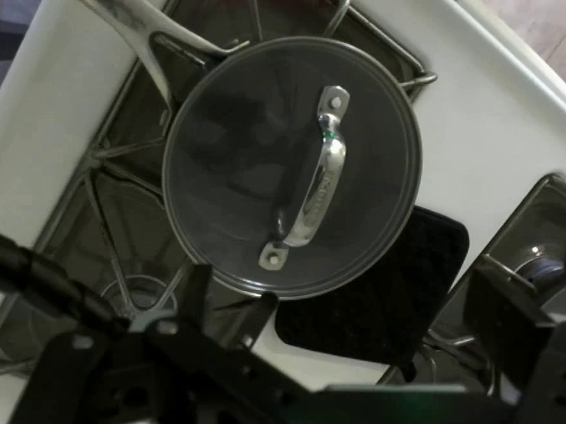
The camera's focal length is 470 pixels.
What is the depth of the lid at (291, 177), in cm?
30.4
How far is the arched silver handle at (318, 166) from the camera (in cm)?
29.0
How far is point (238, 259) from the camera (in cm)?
31.3
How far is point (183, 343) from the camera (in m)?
0.108
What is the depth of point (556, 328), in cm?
11.8
